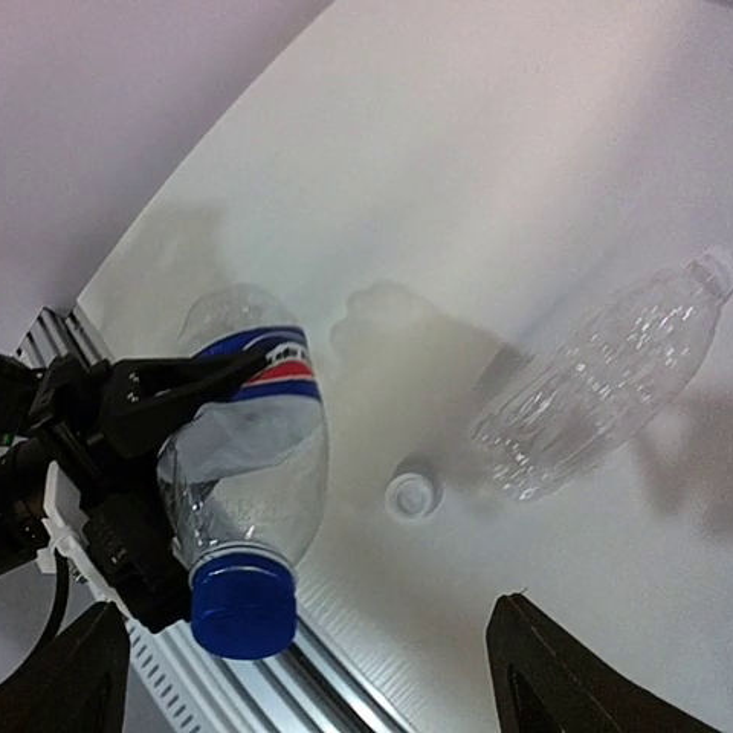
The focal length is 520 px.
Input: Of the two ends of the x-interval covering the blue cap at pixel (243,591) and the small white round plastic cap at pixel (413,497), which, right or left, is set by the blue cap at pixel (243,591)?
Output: left
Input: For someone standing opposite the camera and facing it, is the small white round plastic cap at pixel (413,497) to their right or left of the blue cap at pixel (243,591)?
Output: left
